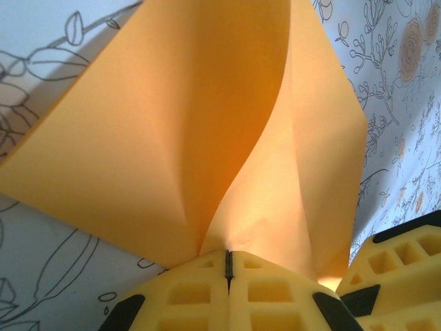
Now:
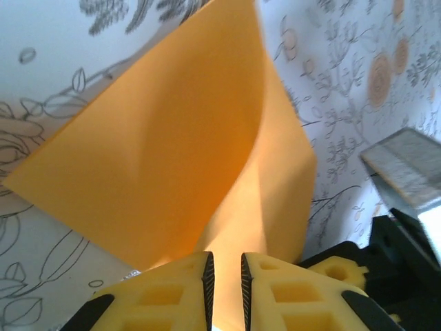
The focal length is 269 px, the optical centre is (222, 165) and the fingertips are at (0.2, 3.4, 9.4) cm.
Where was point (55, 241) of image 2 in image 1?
[53, 245]
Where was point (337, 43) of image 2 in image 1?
[373, 2]
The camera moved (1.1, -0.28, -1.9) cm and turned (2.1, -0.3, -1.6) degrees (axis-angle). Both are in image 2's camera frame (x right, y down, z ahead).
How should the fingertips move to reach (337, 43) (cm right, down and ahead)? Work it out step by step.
Same point in image 1: (373, 2)
Lens distortion: small
Corrected for the turn = (373, 2) rotated by (-2.1, 0.3, 1.6) degrees = (376, 19)
Disparity in x = 376 − 337 = 39 px
Pixels from centre = 376 − 222 = 154 px
Depth = (focal length × move right − pixels from centre × move ahead) / disparity = (269 × 1.1 − 154 × (-1.9)) / 39 = (295.9 − (-292.6)) / 39 = 588.5 / 39 = 15.1 cm
Right of the camera ≈ 6.5 cm
Down from the camera ≈ -7.0 cm
From the fingertips = (right, down, depth) − fingertips = (6.5, -7.0, 15.1) − (0.2, 3.4, 9.4) = (6.3, -10.4, 5.7) cm
If I closed now, would that point be between the fingertips? no
